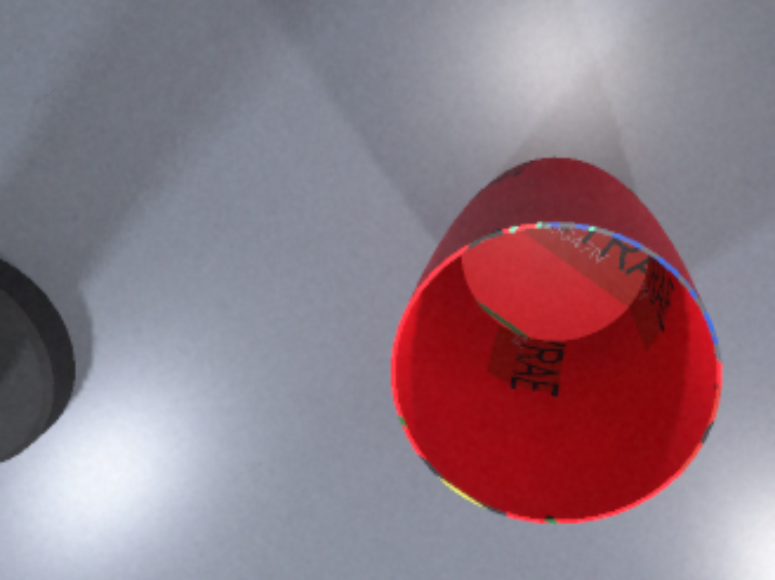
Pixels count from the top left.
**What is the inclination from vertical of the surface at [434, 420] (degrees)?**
0

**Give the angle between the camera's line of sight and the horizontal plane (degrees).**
68

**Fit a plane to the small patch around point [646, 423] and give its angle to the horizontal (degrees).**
89

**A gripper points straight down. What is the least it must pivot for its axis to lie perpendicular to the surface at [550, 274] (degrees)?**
0

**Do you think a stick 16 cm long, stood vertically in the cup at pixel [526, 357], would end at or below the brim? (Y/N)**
N.

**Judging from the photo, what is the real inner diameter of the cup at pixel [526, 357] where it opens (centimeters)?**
8

